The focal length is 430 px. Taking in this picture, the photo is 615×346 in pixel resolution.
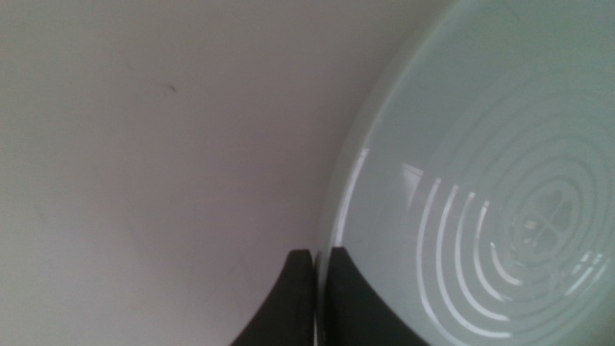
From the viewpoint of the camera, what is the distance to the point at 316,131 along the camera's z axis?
135mm

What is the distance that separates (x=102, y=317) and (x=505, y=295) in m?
0.137

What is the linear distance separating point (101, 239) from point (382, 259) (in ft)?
0.280

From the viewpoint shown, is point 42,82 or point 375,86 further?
point 375,86

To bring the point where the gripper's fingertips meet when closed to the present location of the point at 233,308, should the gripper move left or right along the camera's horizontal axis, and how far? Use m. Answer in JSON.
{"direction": "left", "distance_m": 0.029}

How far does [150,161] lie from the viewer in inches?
5.00

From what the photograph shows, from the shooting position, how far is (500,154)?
0.474 feet

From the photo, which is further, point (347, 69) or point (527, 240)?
point (527, 240)

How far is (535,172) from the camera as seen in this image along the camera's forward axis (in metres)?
0.151

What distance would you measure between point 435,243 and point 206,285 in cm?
7.6

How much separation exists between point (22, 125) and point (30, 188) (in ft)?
0.058

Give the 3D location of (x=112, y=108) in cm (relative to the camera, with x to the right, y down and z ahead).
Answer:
(-5.6, -1.9, 12.2)

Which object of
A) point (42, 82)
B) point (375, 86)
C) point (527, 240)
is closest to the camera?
point (42, 82)

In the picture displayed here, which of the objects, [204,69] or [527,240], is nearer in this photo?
[204,69]

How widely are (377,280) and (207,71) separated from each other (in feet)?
0.270

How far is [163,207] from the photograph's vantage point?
0.130 metres

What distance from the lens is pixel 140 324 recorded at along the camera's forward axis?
0.445 feet

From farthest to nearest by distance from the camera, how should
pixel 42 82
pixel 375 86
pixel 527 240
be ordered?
pixel 527 240 > pixel 375 86 > pixel 42 82

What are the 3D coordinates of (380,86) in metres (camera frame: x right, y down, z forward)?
(0.021, -0.027, 0.135)

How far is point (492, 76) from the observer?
0.451 feet

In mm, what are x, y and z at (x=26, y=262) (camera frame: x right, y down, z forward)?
(-81, 25, 124)

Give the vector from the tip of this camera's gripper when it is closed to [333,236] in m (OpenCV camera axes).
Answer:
(0.003, -0.010, 0.013)

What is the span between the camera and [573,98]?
0.483ft

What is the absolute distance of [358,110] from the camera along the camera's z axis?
13.8cm

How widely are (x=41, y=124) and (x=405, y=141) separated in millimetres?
103

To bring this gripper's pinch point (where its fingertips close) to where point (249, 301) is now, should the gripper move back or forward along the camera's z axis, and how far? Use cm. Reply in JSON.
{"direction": "forward", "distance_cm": 2.3}

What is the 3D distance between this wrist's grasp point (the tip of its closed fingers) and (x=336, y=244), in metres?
0.014
